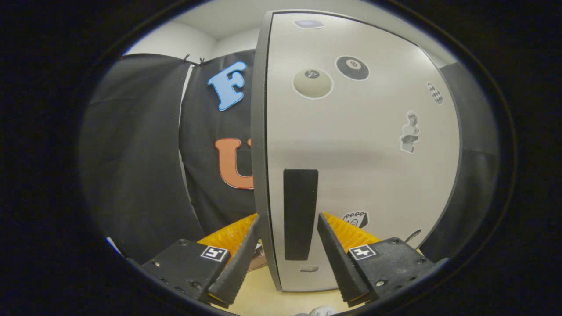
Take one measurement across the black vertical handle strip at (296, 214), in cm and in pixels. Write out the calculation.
True size ≈ 3.6 cm
Endpoints: (283, 214), (315, 214)
Apparent size = 315 − 283 = 32 px
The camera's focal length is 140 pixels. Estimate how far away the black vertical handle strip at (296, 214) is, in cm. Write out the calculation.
Depth = focal length × true size / apparent size = 140 × 3.6 / 32 = 15.8 cm
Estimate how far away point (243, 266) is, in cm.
7.0
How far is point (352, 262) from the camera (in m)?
0.058
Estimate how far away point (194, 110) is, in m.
0.728
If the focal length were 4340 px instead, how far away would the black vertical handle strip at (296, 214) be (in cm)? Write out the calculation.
Depth = focal length × true size / apparent size = 4340 × 3.6 / 32 = 488.2 cm
